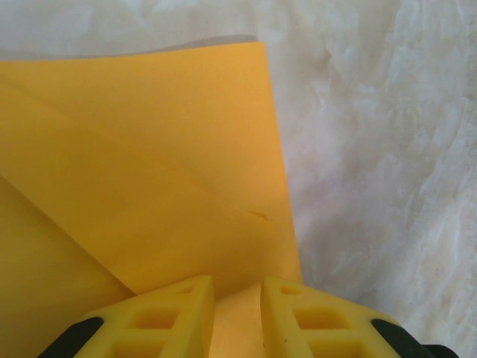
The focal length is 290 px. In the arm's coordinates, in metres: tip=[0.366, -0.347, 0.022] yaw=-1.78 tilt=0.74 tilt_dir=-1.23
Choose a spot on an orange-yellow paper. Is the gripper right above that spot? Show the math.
Orange-yellow paper: pixel (143, 156)
Where the gripper would land: (228, 284)
Offset right in the image ≈ -0.027 m
Offset up in the image ≈ 0.042 m
Image right, in the arm's axes = (cos(yaw), sin(yaw)) = (cos(-1.78), sin(-1.78)) = (-0.208, -0.978)
Image up, in the arm's axes = (-sin(yaw), cos(yaw)) = (0.978, -0.208)
Move = offset right × image right + offset up × image up = -0.027 × (-0.208, -0.978) + 0.042 × (0.978, -0.208) = (0.047, 0.018) m
Goal = tip + move = (0.366, -0.347) + (0.047, 0.018) = (0.413, -0.329) m
Distance to move = √(0.047² + 0.018²) = 0.050 m
Lined up (within 0.02 m)? 0.050 ≥ 0.02, so no
